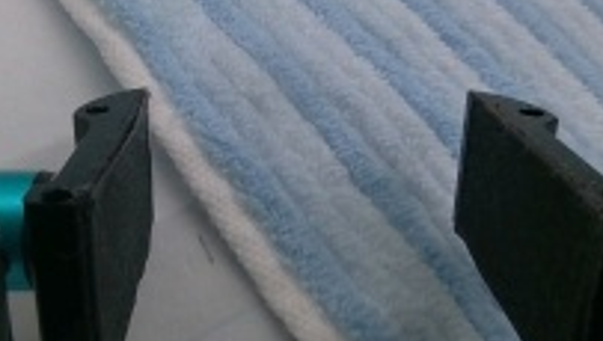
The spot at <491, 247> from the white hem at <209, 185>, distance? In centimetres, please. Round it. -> 5cm.
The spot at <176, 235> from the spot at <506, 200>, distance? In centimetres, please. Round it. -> 5cm.
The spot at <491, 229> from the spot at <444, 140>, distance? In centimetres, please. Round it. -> 4cm.
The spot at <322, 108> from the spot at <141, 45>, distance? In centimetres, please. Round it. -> 4cm.
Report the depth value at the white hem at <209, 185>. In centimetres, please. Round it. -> 11cm.
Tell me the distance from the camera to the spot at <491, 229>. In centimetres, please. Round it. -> 9cm.
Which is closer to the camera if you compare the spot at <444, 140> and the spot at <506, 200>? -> The spot at <506, 200>.
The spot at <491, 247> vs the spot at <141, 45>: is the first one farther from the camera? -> No.
